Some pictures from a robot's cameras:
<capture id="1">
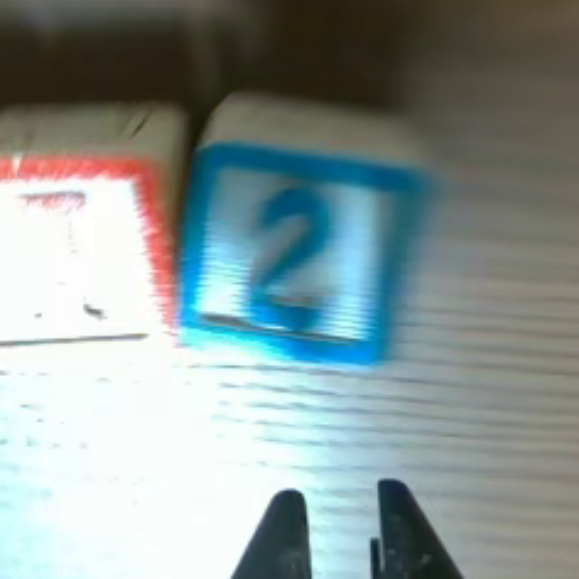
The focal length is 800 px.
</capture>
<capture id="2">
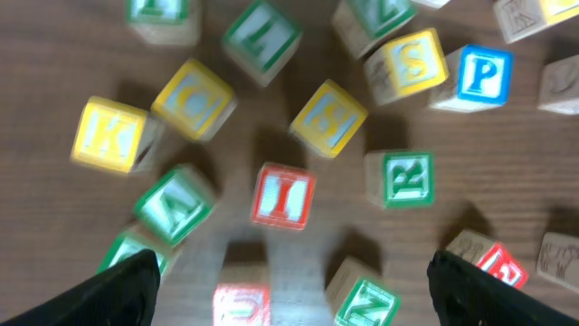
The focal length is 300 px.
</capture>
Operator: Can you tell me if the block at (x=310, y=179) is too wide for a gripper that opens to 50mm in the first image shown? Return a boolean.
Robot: false
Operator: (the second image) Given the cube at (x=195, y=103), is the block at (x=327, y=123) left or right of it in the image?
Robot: right
